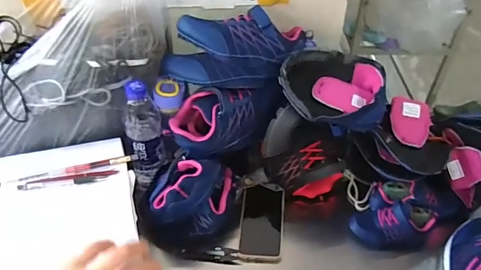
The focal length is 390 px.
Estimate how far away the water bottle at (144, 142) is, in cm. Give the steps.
Edges: (127, 82), (149, 186)
Physical span ≈ 19.1 cm
Span in the image = √((149 - 127)² + (186 - 82)²) = 106 px
Distance from the camera = focal length · physical span / span in the image = 390 · 19.1 / 106 = 70.3 cm
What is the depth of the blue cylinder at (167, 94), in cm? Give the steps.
Edges: (169, 78), (169, 114)
Physical span ≈ 6.4 cm
Span in the image = 114 - 78 = 36 px
Distance from the camera = focal length · physical span / span in the image = 390 · 6.4 / 36 = 69.3 cm
